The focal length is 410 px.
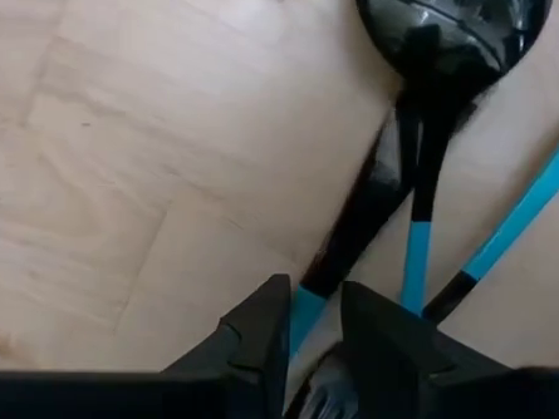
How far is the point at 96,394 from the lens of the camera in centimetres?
3.5

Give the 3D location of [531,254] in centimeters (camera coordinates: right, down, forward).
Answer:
(6.9, 1.2, 11.0)

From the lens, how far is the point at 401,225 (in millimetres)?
110

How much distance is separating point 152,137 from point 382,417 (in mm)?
86

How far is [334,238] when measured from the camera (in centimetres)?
11.1

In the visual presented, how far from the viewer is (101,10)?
0.104 metres

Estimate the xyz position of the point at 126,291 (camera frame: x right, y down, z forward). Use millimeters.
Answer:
(-45, 24, 119)

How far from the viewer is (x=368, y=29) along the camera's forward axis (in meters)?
0.095

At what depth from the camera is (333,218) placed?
0.366 ft

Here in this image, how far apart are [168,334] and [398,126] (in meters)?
0.088

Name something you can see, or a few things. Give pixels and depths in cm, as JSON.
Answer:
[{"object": "blue-handled utensil", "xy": [309, 305], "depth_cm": 11.4}]

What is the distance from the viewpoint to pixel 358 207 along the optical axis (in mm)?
108

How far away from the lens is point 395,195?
106mm

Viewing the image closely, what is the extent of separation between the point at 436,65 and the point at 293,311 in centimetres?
7.3

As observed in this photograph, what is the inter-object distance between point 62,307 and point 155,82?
0.073 meters
